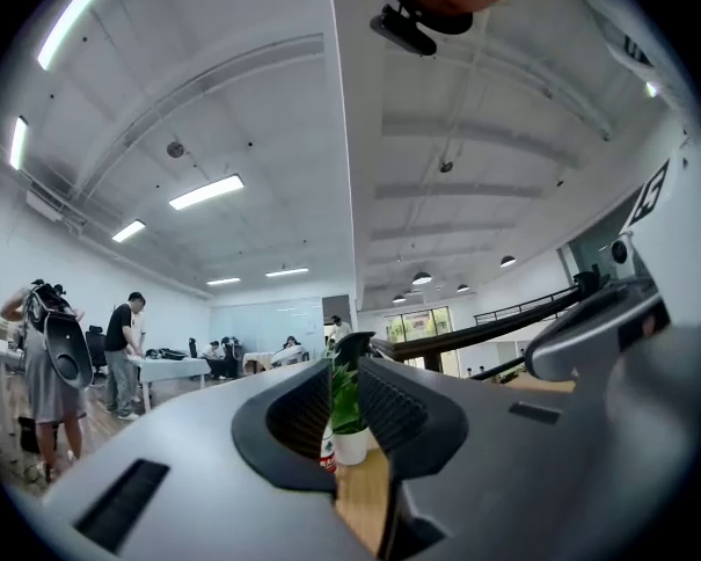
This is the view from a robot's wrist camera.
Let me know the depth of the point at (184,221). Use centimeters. Estimated at 298.9 cm.
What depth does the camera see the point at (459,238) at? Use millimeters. Roughly 5187 mm from the viewpoint.
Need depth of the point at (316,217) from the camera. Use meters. 3.888 m.
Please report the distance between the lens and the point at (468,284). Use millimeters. 6822 mm from the camera.
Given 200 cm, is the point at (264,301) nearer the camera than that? No
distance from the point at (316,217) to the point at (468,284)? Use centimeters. 678.2 cm or so.
